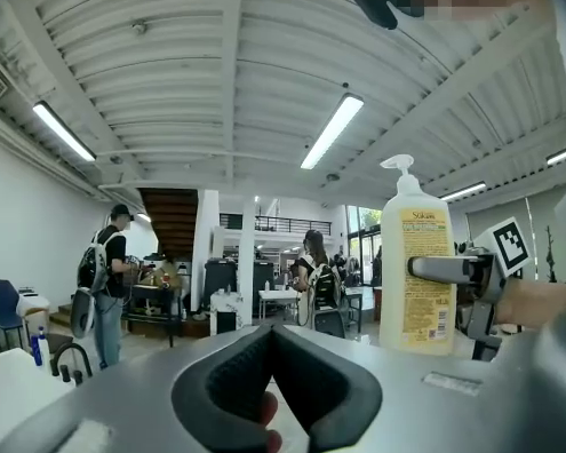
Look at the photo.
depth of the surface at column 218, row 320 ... 2.08 m
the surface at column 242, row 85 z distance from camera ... 1.38 m
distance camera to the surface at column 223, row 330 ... 2.07 m
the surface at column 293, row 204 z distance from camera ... 5.67 m
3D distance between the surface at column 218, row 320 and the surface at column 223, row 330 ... 0.15 m
